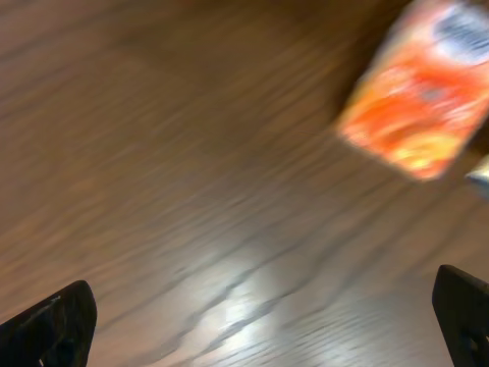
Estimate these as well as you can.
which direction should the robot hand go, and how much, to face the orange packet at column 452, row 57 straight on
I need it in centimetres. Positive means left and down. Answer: -9.0, -6.1
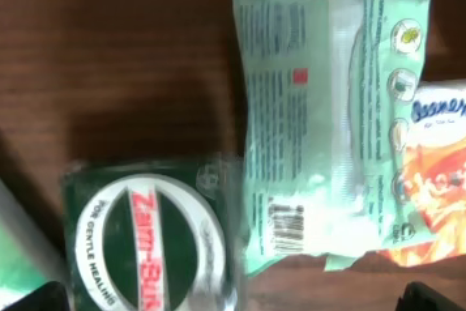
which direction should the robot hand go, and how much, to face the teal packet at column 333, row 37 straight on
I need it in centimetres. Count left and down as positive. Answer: -3.7, -4.5
